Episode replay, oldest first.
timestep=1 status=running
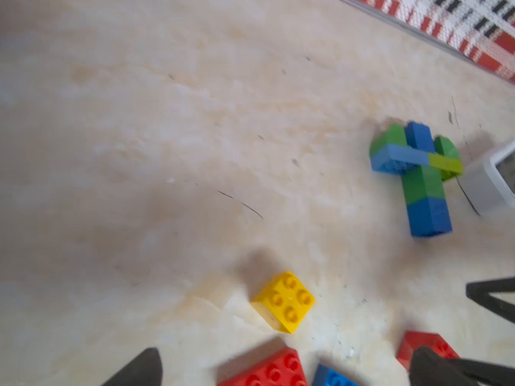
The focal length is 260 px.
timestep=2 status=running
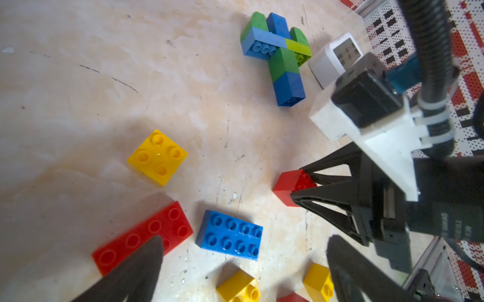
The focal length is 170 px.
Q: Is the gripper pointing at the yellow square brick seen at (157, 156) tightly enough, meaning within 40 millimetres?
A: no
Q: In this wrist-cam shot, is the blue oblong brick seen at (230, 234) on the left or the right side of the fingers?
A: left
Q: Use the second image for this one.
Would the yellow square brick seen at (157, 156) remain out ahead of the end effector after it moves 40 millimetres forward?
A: yes
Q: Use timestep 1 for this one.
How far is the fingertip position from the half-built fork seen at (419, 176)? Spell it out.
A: two hundred eighty-nine millimetres
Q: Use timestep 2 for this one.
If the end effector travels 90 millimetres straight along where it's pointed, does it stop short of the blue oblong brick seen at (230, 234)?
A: no
